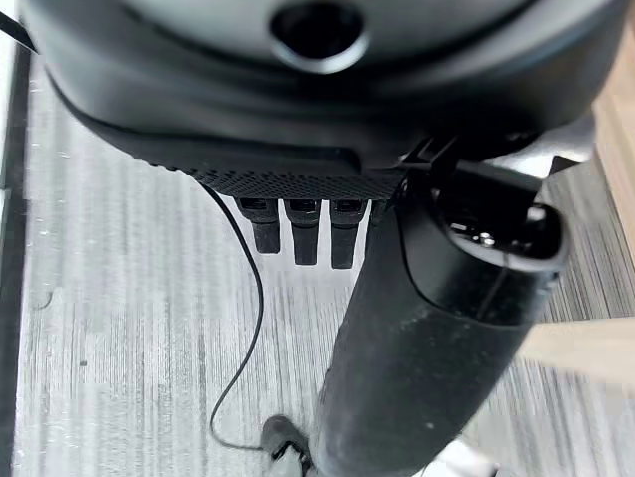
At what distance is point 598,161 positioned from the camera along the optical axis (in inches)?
23.77

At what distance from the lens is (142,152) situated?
0.065 metres

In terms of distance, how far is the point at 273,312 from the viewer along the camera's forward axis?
0.570 m

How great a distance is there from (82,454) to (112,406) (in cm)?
9.1

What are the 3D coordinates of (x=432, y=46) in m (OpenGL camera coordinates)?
(0.016, 0.027, -0.044)

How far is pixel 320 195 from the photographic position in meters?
0.089

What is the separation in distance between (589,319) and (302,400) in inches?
22.18

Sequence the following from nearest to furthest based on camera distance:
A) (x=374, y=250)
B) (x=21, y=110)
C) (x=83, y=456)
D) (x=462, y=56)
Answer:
(x=462, y=56), (x=374, y=250), (x=83, y=456), (x=21, y=110)

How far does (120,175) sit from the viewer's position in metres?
0.645

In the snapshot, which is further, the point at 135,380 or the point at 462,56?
the point at 135,380

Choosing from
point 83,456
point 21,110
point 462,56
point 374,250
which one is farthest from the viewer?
point 21,110

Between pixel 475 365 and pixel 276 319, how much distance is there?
1.772 ft

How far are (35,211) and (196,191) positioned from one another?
32.2 cm

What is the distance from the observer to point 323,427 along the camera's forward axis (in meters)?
0.085

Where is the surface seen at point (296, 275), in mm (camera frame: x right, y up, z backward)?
(-40, -73, -585)

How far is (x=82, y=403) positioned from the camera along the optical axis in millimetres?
544

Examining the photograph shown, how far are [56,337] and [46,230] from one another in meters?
0.211

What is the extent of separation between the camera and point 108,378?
0.553 metres

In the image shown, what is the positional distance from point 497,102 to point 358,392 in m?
0.064

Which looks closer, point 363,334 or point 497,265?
point 497,265

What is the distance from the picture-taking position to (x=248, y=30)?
44 millimetres

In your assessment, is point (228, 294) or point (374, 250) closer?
point (374, 250)

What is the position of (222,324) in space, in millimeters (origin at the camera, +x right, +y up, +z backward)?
(-177, -162, -570)
